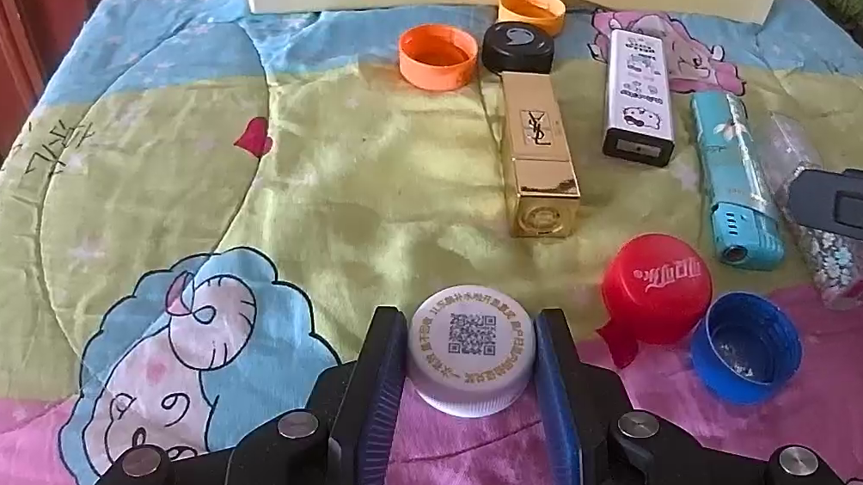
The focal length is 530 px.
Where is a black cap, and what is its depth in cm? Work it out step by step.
Pixel: (514, 45)
Endpoints: (481, 47), (553, 47)
Size in the image = 553 - 481 = 72 px
Physical size ≈ 2.9 cm
Depth = focal length × physical size / size in the image = 530 × 2.9 / 72 = 21.3 cm
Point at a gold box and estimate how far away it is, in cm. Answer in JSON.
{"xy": [542, 184], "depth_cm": 14.6}
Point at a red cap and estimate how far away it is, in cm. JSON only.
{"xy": [657, 285], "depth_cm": 13.1}
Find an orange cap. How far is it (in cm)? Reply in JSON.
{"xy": [437, 56], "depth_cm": 20.8}
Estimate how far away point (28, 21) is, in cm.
23.4
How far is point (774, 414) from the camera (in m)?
0.115
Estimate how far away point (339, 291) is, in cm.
13.2
